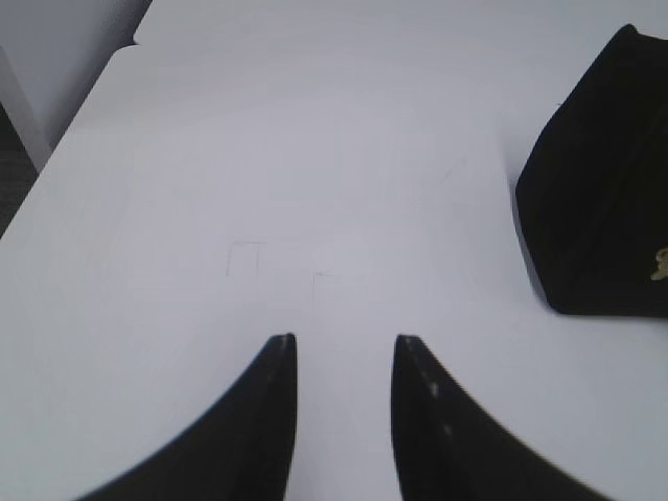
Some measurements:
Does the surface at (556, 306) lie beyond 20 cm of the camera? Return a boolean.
true
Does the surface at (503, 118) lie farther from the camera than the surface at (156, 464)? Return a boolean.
true
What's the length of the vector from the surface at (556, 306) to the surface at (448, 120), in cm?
~23.9 cm
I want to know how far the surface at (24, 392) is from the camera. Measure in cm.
~33.3 cm
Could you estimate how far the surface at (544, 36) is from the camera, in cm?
~64.0 cm
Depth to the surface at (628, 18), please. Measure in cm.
~66.9 cm
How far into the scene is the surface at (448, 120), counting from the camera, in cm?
~52.4 cm
